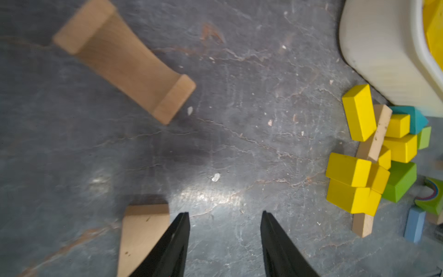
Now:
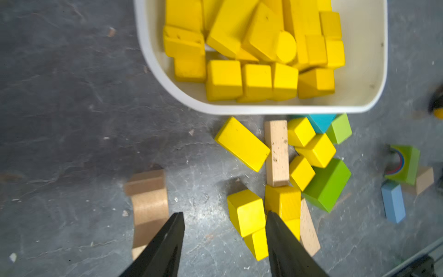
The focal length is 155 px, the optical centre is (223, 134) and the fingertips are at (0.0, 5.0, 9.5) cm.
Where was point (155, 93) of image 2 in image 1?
[324, 32]
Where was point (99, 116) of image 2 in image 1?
[287, 25]
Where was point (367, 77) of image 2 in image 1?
out of view
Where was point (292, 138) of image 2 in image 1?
[392, 127]
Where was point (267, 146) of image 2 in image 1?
[376, 124]
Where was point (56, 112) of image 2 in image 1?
[264, 1]
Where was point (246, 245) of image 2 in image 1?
[328, 202]
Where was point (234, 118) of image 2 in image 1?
[368, 87]
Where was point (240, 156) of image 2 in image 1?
[361, 122]
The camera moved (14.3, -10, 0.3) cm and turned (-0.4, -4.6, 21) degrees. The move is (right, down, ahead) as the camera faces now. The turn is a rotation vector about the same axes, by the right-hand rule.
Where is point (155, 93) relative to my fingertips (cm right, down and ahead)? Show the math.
Match in image 1: (324, 32)
Lens distortion: small
Corrected for the turn = (324, 32) rotated by (0.4, 4.6, -21) degrees = (296, -8)
Parallax in x = 296 - 155 = 141 px
Pixels from centre = 296 - 223 = 73 px
Depth = (focal length * move right - pixels from centre * move ahead) / parallax = (155 * 14.3 - 73 * 0.3) / 141 = (2216.5 - 21.9) / 141 = 2194.6 / 141 = 15.6 cm
Right of the camera: about -6.8 cm
Down from the camera: about -3.9 cm
Offset = (right, down, depth) - fingertips = (-6.8, -3.9, 15.6) - (0.0, 5.0, 9.5) = (-6.8, -8.9, 6.1) cm
Between the fingers? no
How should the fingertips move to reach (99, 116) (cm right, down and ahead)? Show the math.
Match in image 1: (287, 25)
Lens distortion: small
Corrected for the turn = (287, 25) rotated by (0.4, 4.6, -21) degrees = (256, 2)
Parallax in x = 256 - 99 = 157 px
Pixels from centre = 256 - 223 = 33 px
Depth = (focal length * move right - pixels from centre * move ahead) / parallax = (155 * 14.3 - 33 * 0.3) / 157 = (2216.5 - 9.9) / 157 = 2206.6 / 157 = 14.1 cm
Right of the camera = (x - centre x) * depth / focal length = (99 - 223) * 14.1 / 155 = -11.3 cm
Down from the camera = (y - centre y) * depth / focal length = (116 - 134) * 14.1 / 155 = -1.6 cm
Offset = (right, down, depth) - fingertips = (-11.3, -1.6, 14.1) - (0.0, 5.0, 9.5) = (-11.3, -6.6, 4.6) cm
Between the fingers? no
